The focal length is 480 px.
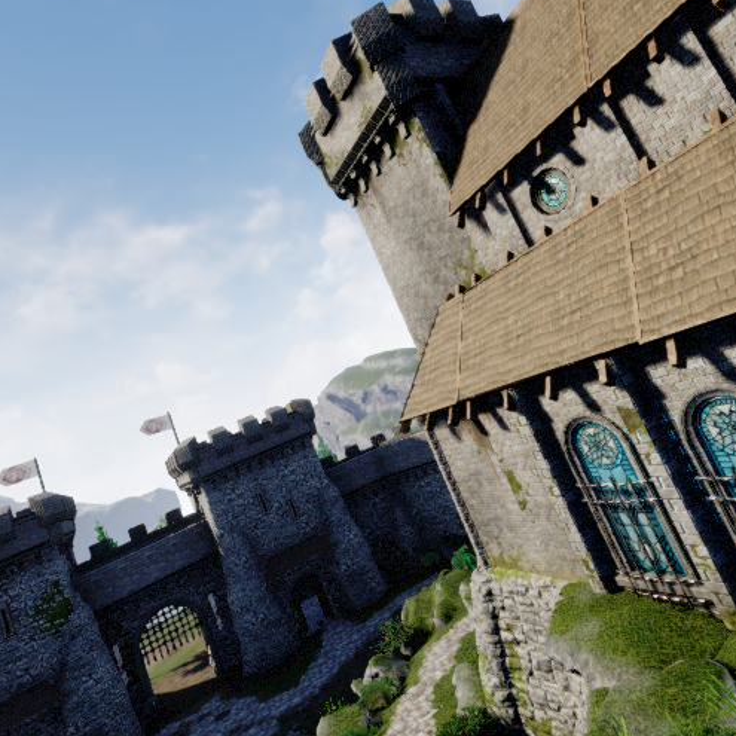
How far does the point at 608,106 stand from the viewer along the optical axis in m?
11.6

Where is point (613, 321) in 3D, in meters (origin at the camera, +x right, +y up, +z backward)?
(5.19, 1.03, -10.21)

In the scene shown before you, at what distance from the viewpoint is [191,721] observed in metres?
32.6

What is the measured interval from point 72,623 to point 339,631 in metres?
18.2

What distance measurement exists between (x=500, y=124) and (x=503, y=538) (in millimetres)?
13335

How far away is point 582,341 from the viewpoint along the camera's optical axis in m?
10.9

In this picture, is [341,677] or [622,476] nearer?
[622,476]

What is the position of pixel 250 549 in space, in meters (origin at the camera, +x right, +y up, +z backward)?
(-9.15, -13.86, -37.80)

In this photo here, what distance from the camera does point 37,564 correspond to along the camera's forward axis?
31.8m

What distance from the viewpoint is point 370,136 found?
61.6 ft

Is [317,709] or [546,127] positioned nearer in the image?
[546,127]

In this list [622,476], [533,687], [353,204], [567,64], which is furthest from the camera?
[353,204]

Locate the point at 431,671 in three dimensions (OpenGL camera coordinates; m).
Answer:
(2.80, -13.31, -22.29)

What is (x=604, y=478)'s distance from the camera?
12.0 metres

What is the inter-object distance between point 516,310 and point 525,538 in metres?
6.99

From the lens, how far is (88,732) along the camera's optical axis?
30.7m

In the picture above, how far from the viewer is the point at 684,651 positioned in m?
10.2

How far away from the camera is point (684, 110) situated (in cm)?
1036

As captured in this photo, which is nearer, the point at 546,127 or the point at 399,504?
the point at 546,127

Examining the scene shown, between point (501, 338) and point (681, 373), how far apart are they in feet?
15.3

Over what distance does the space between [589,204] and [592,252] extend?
1488 mm

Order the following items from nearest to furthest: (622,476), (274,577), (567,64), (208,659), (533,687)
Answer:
(622,476) < (567,64) < (533,687) < (274,577) < (208,659)

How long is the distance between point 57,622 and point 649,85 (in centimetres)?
4107
